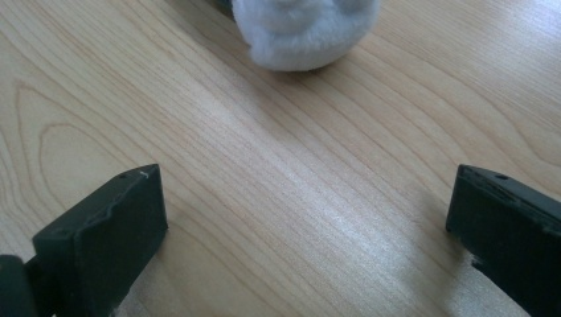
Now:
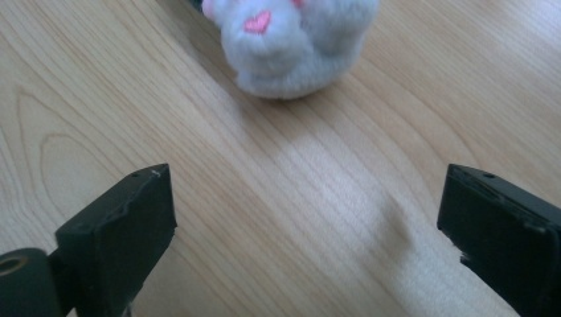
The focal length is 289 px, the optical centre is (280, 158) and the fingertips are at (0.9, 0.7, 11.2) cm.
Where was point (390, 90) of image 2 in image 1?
[408, 62]
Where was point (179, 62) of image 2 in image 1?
[186, 49]
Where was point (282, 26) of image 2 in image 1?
out of view
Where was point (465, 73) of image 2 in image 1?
[480, 42]
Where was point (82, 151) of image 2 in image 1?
[86, 138]
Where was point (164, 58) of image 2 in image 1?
[171, 46]
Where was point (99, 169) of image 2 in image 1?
[104, 156]
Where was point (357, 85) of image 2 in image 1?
[373, 59]
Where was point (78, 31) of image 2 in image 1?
[82, 27]
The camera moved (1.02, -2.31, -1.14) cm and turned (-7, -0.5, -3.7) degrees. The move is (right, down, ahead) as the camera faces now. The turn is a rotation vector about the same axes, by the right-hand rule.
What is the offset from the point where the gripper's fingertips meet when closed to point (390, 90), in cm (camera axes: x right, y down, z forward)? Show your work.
In image 1: (408, 62)
Lens distortion: small
Without the rotation = (408, 62) rotated by (7, 0.5, 3.7) degrees = (425, 30)
Parallax in y = 30 - 90 = -60 px
Pixels from centre = 30 - 158 = -128 px
Depth = (focal length * move down - pixels from centre * move ahead) / parallax = (289 * (-2.31) - (-128) * (-1.14)) / (-60) = (-667.59 - 145.92) / (-60) = -813.51 / (-60) = 13.6 cm
Right of the camera = (x - centre x) * depth / focal length = (390 - 280) * 13.6 / 289 = 5.2 cm
Down from the camera = (y - centre y) * depth / focal length = (90 - 158) * 13.6 / 289 = -3.2 cm
From the fingertips = (right, down, depth) - fingertips = (5.2, -3.2, 13.6) - (0.9, 0.7, 11.2) = (4.3, -3.9, 2.4) cm
Between the fingers? no
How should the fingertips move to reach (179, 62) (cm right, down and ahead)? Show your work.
In image 1: (186, 49)
Lens distortion: small
Without the rotation = (186, 49) rotated by (7, 0.5, 3.7) degrees = (192, 1)
Parallax in y = 1 - 62 = -61 px
Pixels from centre = 1 - 158 = -157 px
Depth = (focal length * move down - pixels from centre * move ahead) / parallax = (289 * (-2.31) - (-157) * (-1.14)) / (-61) = (-667.59 - 178.98) / (-61) = -846.57 / (-61) = 13.9 cm
Right of the camera = (x - centre x) * depth / focal length = (179 - 280) * 13.9 / 289 = -4.9 cm
Down from the camera = (y - centre y) * depth / focal length = (62 - 158) * 13.9 / 289 = -4.6 cm
From the fingertips = (right, down, depth) - fingertips = (-4.9, -4.6, 13.9) - (0.9, 0.7, 11.2) = (-5.8, -5.3, 2.7) cm
Between the fingers? no
